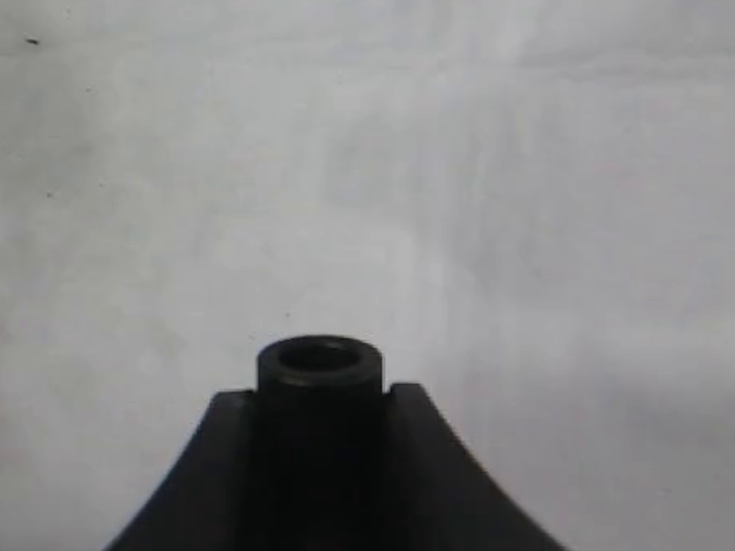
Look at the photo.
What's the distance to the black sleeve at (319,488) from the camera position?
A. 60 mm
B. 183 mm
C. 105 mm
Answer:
C.
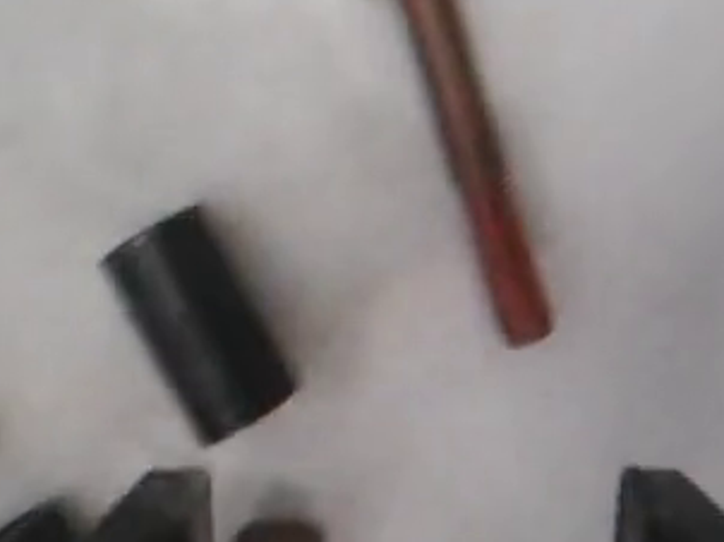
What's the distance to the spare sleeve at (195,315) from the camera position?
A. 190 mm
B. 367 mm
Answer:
A.
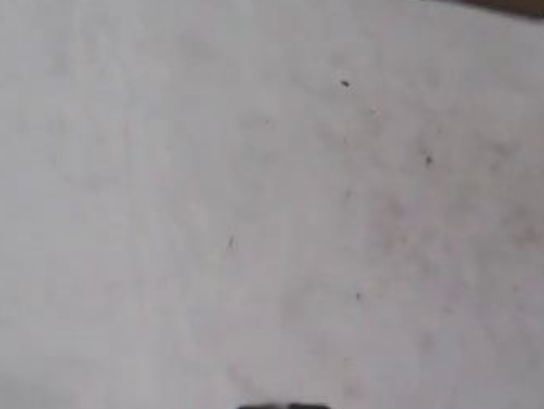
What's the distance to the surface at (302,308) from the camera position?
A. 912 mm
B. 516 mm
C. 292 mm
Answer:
C.
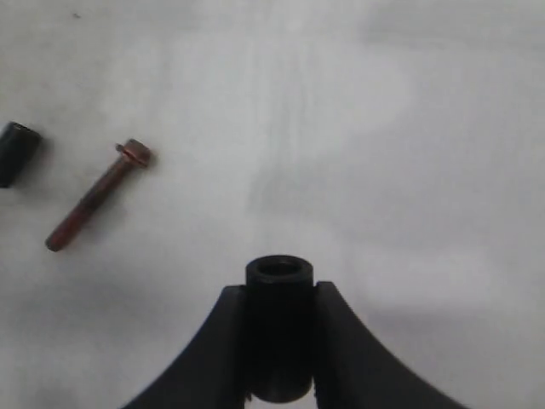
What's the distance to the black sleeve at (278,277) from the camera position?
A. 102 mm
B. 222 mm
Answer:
A.
